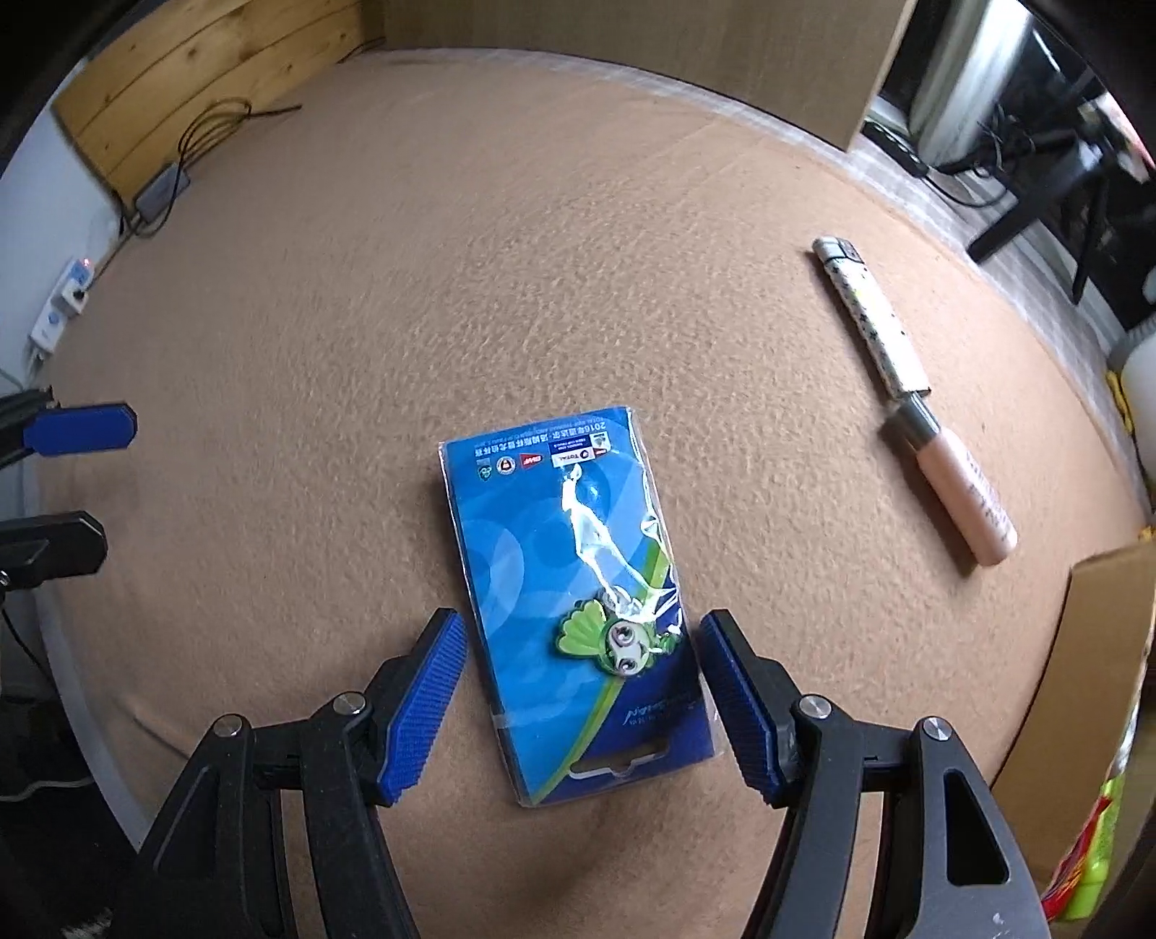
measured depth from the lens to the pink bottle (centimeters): 12
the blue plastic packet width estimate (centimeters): 6
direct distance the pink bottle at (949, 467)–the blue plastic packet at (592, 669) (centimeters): 14
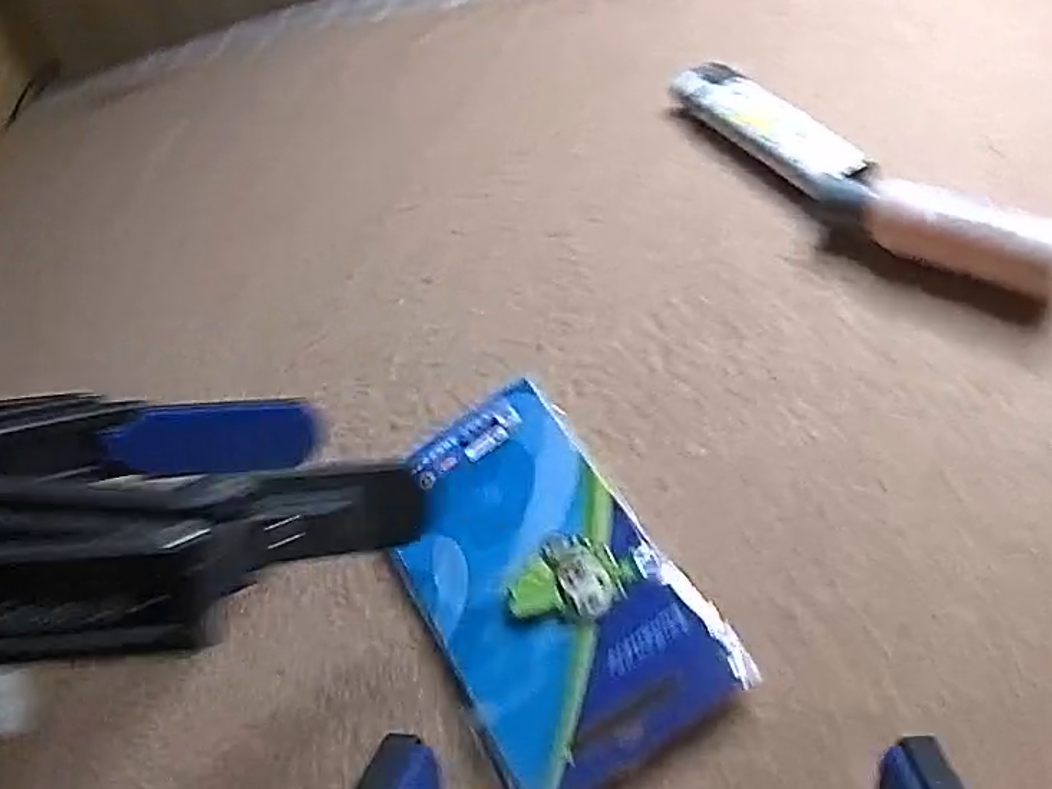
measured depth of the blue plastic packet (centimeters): 20
